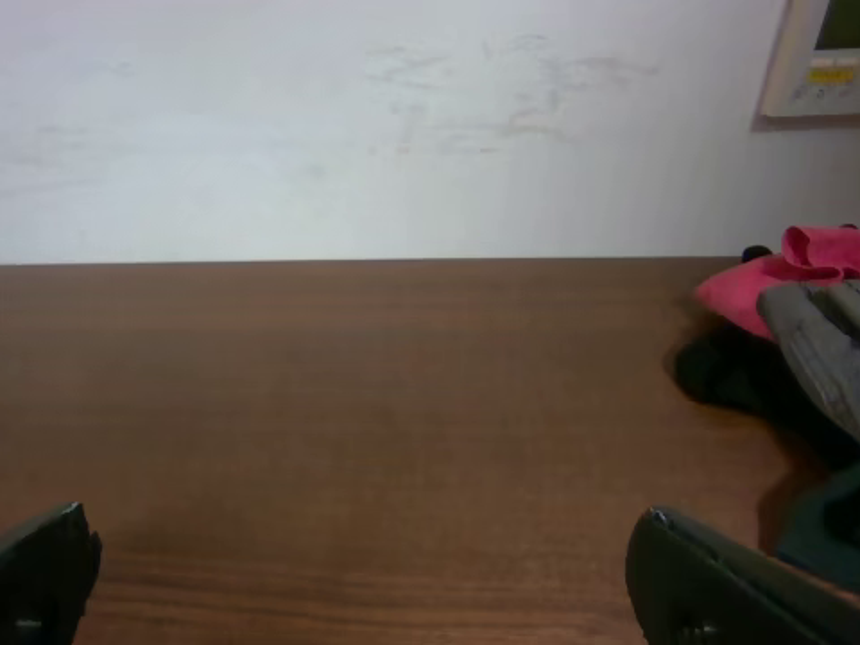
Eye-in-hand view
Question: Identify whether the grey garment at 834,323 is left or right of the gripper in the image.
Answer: right

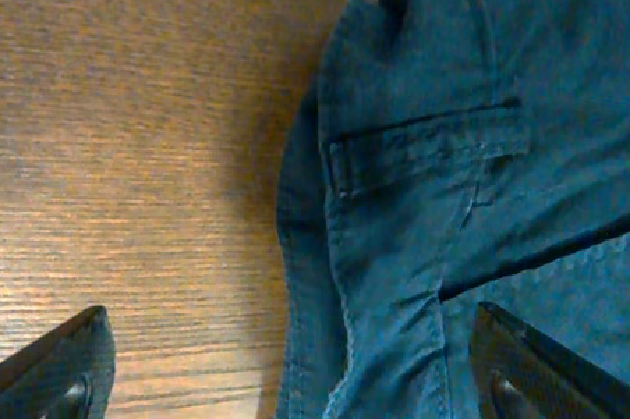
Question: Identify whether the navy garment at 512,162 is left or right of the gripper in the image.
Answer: right

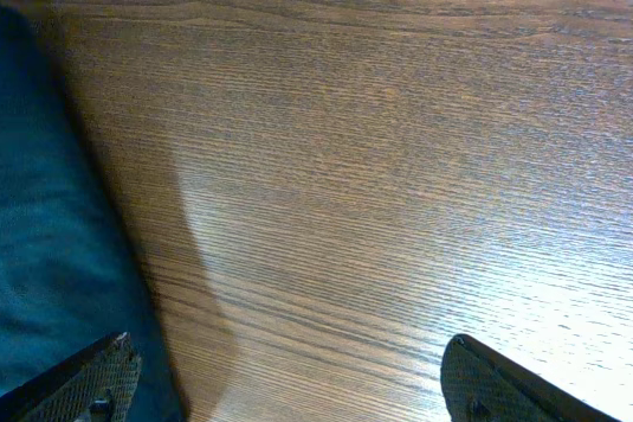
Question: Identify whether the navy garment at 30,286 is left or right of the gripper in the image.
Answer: left

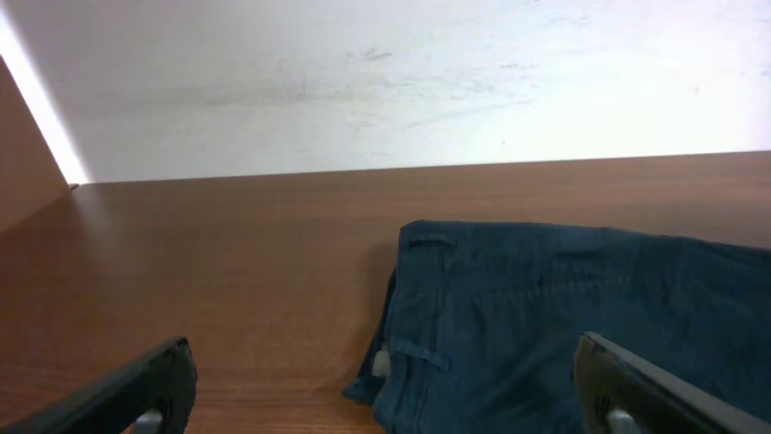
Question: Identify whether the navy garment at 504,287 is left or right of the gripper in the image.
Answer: right

